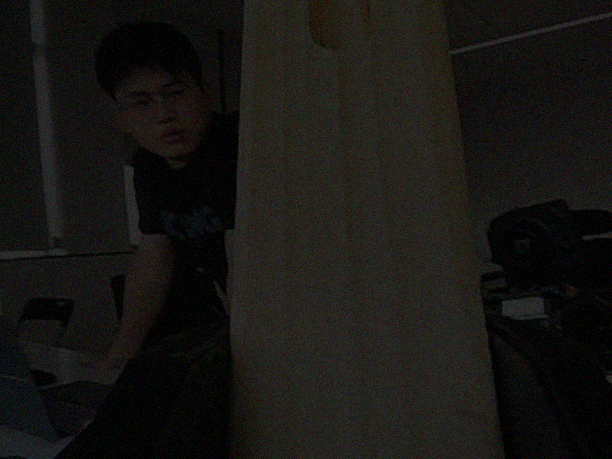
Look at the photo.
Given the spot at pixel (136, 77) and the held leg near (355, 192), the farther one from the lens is the spot at pixel (136, 77).
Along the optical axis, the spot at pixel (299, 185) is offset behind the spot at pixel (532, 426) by 3.1 cm.
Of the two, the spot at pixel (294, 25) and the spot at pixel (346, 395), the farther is the spot at pixel (294, 25).
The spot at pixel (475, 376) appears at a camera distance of 7.3 cm.
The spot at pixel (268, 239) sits 9.1 cm from the camera.
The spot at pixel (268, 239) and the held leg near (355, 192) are 1.7 cm apart.
